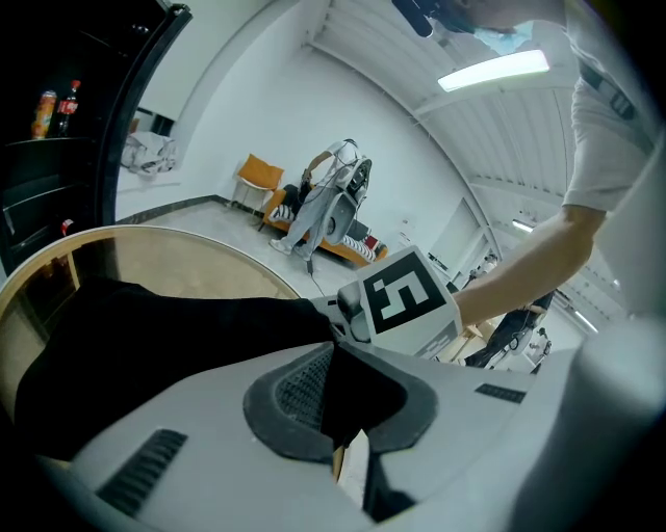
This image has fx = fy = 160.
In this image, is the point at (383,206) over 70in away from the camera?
yes

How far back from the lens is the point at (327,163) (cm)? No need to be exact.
210cm

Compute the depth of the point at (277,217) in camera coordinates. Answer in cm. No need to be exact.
163cm

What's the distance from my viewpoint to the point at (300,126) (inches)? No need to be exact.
69in

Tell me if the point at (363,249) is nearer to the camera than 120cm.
no

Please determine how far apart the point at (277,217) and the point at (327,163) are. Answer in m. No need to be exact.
1.22m

